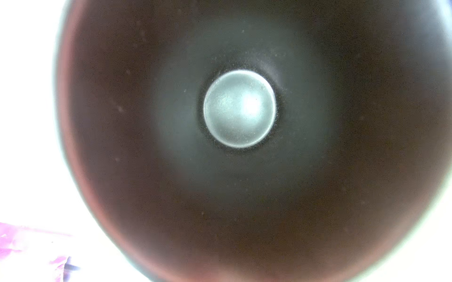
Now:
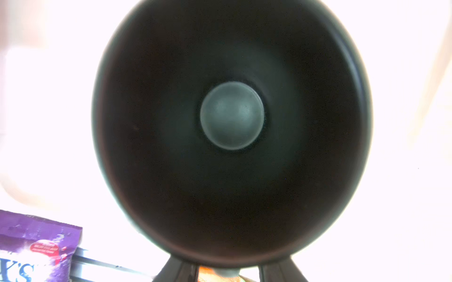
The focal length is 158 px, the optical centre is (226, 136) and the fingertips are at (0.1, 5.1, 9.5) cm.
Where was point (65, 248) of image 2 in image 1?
[56, 258]
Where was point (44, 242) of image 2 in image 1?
[33, 252]
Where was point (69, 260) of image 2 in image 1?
[61, 270]
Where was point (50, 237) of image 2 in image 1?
[39, 247]
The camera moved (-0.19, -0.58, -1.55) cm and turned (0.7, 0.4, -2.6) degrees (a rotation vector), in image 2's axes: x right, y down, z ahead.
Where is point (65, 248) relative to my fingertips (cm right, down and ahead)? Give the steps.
Same point in image 1: (56, 258)
Lens distortion: small, but non-square pixels can throw off triangulation
Depth ≈ 17.4 cm
Right of the camera ≈ -17.8 cm
Down from the camera ≈ 11.5 cm
Offset = (right, down, depth) - fingertips = (-17.8, 11.5, 17.4) - (0.1, 5.1, 9.5) = (-17.9, 6.4, 7.9) cm
Between the fingers? no
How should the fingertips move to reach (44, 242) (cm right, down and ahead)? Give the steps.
Same point in image 1: (33, 252)
Lens distortion: small
Without the rotation = (33, 252) rotated by (-0.7, -0.4, 2.6) degrees = (23, 247)
Shift in x = 23 - 44 = -21 px
Pixels from centre = 23 - 226 = -203 px
Depth = (focal length · move right - pixels from centre · move ahead) / shift = (158 · (-0.19) - (-203) · (-1.55)) / (-21) = (-30.02 - 314.65) / (-21) = -344.67 / (-21) = 16.4 cm
Right of the camera ≈ -18.8 cm
Down from the camera ≈ 10.3 cm
Offset = (right, down, depth) - fingertips = (-18.8, 10.3, 16.4) - (0.1, 5.1, 9.5) = (-18.9, 5.2, 6.9) cm
Between the fingers? no
